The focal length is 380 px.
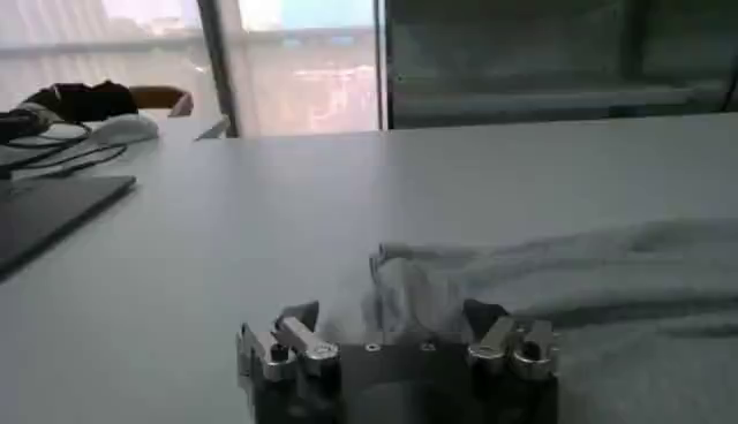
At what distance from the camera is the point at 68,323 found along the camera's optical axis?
24.0 centimetres

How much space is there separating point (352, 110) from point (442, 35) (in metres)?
0.505

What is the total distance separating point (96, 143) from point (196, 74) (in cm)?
120.4

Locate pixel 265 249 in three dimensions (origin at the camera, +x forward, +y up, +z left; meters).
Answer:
(0.309, -0.027, 0.085)

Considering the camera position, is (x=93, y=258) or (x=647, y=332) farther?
(x=93, y=258)

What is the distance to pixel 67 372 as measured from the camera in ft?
0.668

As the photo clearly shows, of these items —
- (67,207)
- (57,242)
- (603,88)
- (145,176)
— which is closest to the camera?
(57,242)

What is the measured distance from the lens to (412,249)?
287mm

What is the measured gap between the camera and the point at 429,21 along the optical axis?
1.363 metres

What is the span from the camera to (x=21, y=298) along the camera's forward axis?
26.3cm

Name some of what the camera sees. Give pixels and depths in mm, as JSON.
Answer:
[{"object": "shirt", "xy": [554, 277], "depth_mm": 252}]

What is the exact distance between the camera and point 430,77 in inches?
57.04

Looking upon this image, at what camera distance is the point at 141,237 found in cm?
33.5

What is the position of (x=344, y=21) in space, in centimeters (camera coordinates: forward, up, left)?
(154.8, 80.0, 10.6)

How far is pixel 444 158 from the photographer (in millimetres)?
492

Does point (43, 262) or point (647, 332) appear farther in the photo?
point (43, 262)

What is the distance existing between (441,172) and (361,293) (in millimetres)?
240

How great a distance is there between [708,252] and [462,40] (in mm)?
1313
